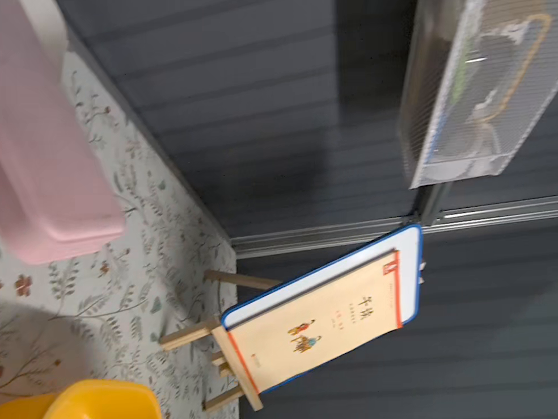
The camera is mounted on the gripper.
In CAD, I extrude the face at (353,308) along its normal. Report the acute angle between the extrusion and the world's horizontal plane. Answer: 23 degrees
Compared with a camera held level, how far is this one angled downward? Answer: 8 degrees
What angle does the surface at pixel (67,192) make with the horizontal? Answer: 19 degrees
